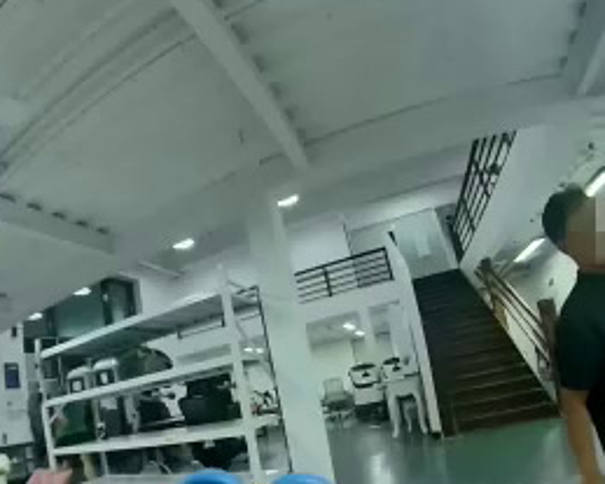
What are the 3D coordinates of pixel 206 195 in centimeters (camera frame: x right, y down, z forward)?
(-76.2, -39.5, 284.2)

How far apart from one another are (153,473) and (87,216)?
2.290 metres

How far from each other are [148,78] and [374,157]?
153.4 cm

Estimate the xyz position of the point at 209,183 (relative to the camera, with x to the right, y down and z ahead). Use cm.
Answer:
(-74.5, -49.1, 286.1)

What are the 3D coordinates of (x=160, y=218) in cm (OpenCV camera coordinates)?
(-120.6, -23.8, 292.2)

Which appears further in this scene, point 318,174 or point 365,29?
point 318,174

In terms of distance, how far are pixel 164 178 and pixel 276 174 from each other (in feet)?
2.748

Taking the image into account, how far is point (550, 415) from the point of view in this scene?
10.290 ft

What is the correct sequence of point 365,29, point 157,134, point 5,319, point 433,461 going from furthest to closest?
point 5,319 → point 433,461 → point 157,134 → point 365,29

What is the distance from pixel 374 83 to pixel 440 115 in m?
0.549

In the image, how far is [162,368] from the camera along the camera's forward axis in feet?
7.498

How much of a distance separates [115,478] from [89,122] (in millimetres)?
2784

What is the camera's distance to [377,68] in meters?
2.151

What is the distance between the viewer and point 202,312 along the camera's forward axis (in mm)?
2378

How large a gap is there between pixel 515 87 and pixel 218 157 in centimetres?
215.3

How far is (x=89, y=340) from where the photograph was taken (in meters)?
2.239

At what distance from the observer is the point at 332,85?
7.266ft

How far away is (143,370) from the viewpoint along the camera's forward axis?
2.184m

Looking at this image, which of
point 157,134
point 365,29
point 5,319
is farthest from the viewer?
point 5,319

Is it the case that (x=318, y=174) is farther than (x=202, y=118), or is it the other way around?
(x=318, y=174)

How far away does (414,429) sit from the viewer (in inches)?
158.29

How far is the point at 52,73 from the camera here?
152.1cm

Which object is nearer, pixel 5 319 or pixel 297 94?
pixel 297 94
